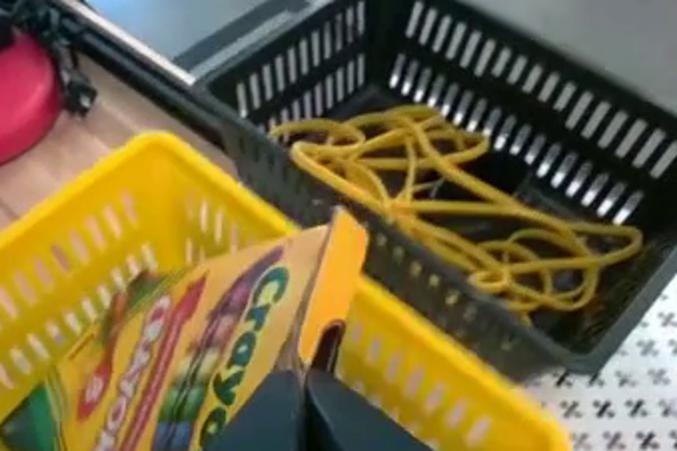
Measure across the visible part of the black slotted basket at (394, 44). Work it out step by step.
Real span ≈ 15.4 cm
Edge pixels: (294, 22), (662, 290)
Span in the image = √((662 - 294)² + (290 - 22)²) = 455 px
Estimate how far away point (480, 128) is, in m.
0.262
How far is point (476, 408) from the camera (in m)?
0.178
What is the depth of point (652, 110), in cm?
21.8
